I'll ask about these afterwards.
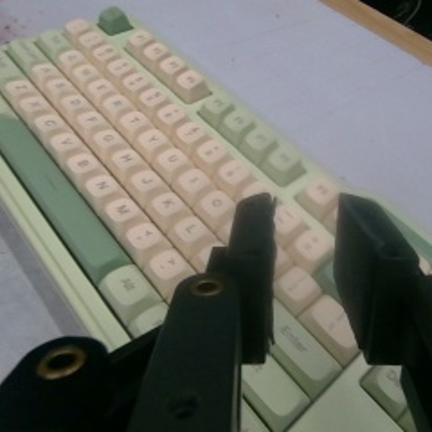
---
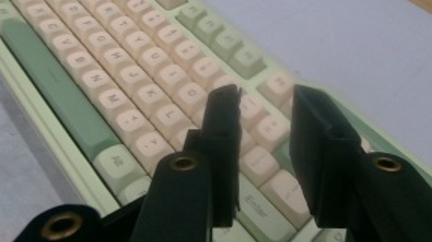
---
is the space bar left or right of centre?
left
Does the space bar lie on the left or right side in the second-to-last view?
left
